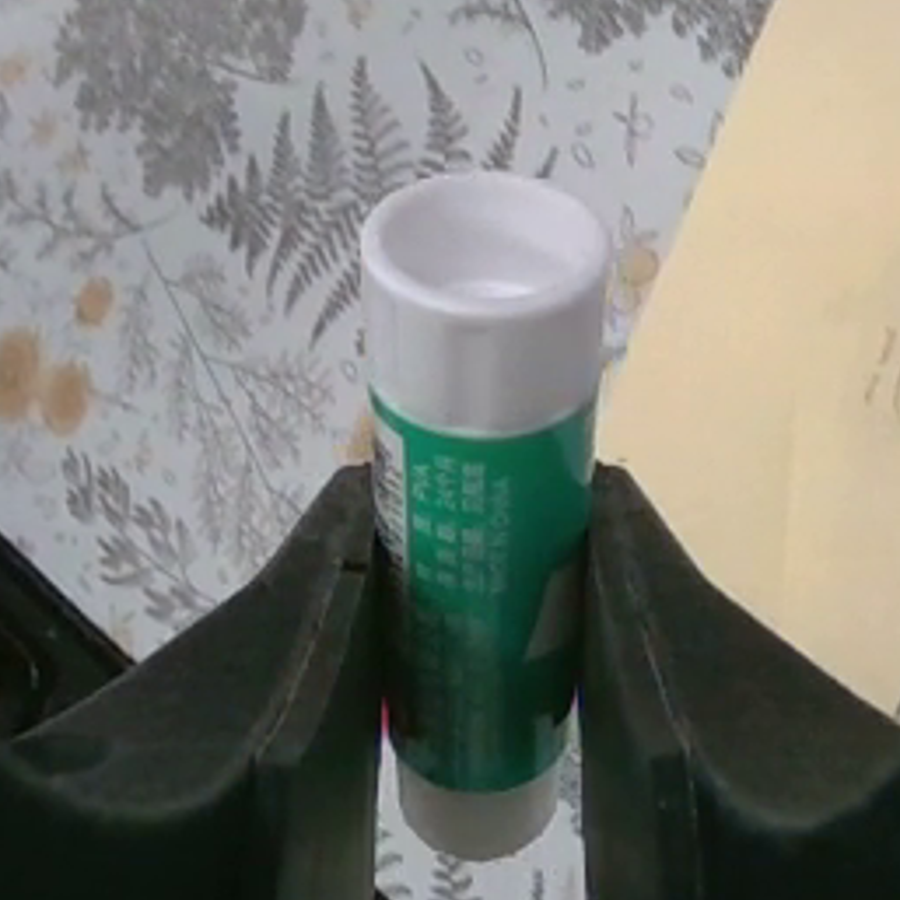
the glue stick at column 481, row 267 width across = 18 mm
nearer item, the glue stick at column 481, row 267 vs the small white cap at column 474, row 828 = The glue stick
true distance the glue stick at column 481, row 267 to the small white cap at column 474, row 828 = 62 mm
